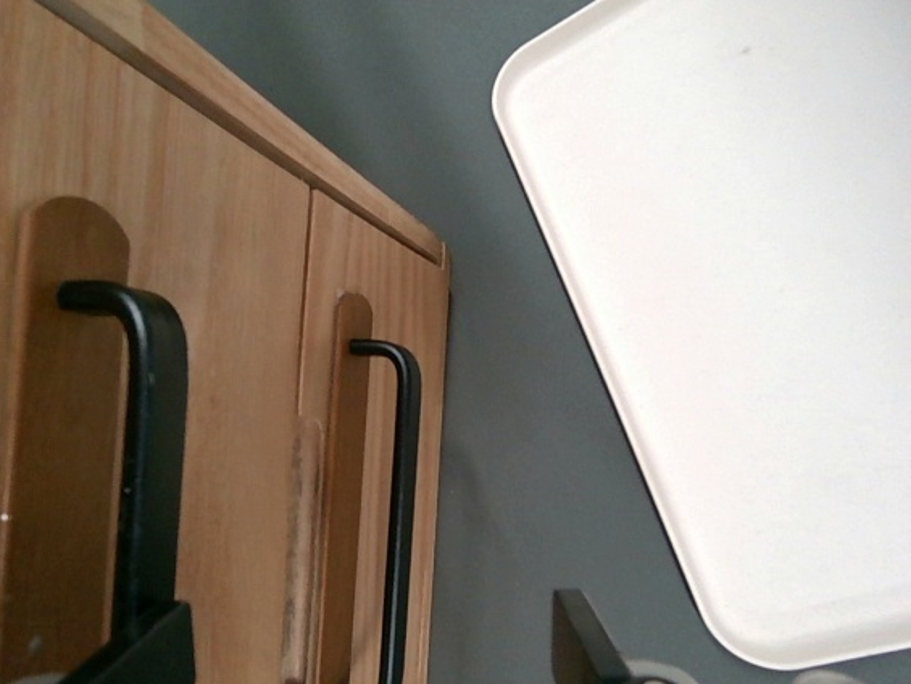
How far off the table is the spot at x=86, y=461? 27.5 cm
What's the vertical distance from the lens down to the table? 38.5 cm
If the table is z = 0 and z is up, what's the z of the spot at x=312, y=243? 16.9 cm
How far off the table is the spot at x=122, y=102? 26.9 cm
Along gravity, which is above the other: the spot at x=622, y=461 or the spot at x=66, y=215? the spot at x=66, y=215
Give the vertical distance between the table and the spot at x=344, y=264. 14.0 cm
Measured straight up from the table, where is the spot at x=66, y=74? 28.6 cm
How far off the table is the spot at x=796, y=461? 0.0 cm
